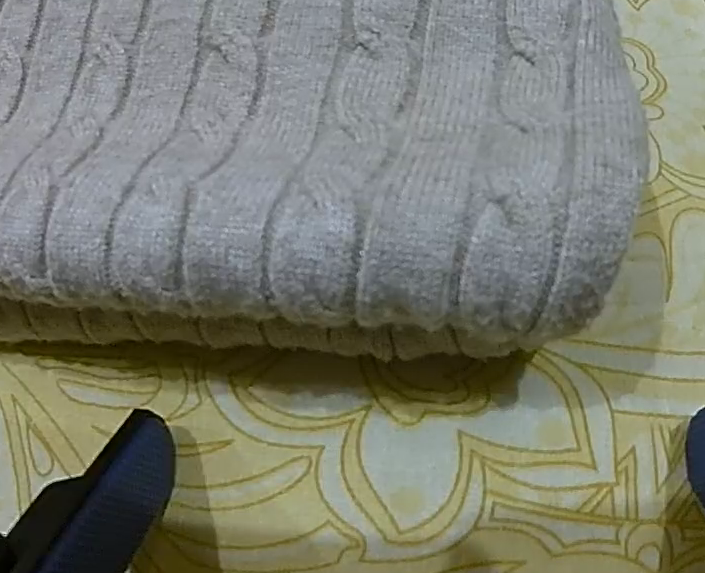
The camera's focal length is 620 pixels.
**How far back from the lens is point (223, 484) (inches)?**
4.3

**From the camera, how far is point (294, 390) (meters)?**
0.116

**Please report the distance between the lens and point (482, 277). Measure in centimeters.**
8.2

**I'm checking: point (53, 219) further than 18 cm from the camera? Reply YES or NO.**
NO.

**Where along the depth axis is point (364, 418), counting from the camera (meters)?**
0.113

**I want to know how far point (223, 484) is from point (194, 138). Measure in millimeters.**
62

